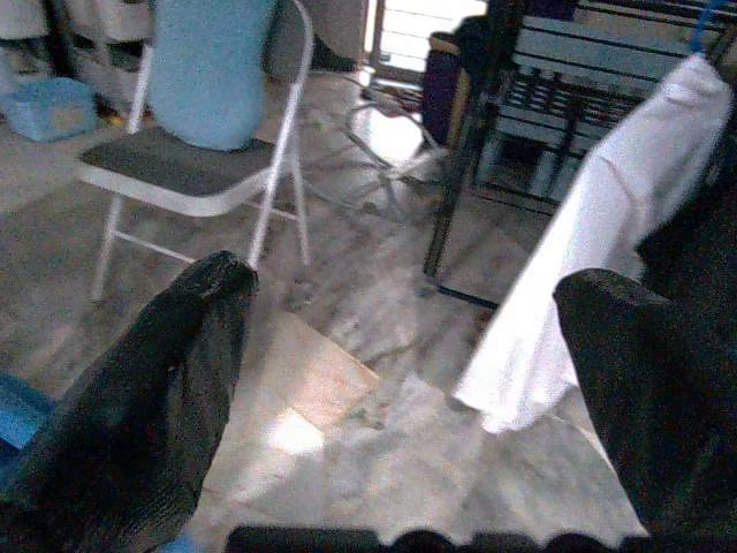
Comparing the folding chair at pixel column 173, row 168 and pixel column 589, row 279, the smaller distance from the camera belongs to pixel column 589, row 279.
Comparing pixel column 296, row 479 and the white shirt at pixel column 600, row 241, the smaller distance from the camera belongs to the white shirt at pixel column 600, row 241.
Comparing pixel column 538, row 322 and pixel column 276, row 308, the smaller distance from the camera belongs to pixel column 538, row 322.
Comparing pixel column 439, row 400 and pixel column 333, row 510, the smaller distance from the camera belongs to pixel column 333, row 510.
